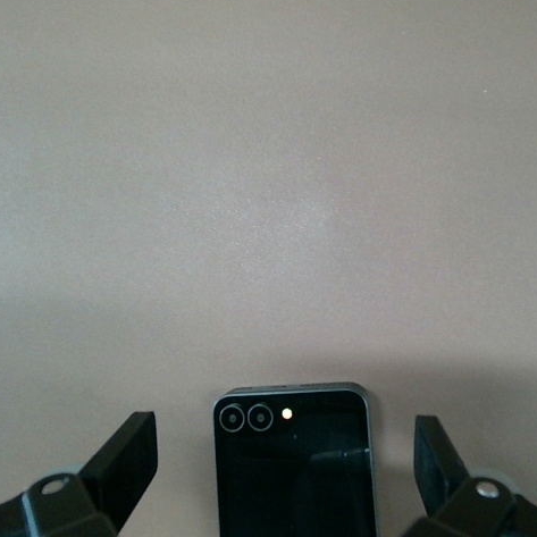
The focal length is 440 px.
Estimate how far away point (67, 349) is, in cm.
23.0
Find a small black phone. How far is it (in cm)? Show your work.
Position in the image: (294, 456)
Edge pixels: (217, 466), (372, 458)
Apparent size = √((372 - 217)² + (466 - 458)²) = 155 px
Physical size ≈ 7.1 cm
Distance = focal length × physical size / apparent size = 440 × 7.1 / 155 = 20.2 cm
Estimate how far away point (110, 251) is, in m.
0.231
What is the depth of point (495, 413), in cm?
20.2
